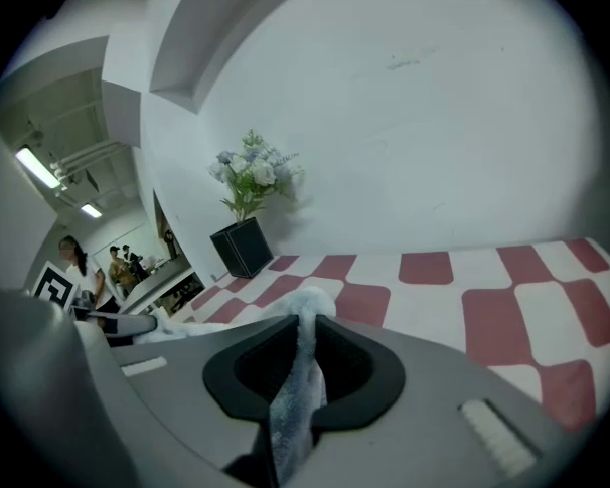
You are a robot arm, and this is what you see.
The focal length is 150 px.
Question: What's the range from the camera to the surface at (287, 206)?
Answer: 36.5 centimetres

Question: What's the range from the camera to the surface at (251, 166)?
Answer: 22.1 centimetres

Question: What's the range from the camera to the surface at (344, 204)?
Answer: 28.2 centimetres

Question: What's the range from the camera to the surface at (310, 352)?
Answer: 9.9 centimetres

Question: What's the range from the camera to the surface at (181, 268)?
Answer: 98.1 centimetres

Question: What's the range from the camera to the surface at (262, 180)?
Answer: 23.3 centimetres

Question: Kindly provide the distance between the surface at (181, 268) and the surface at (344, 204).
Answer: 127.3 centimetres

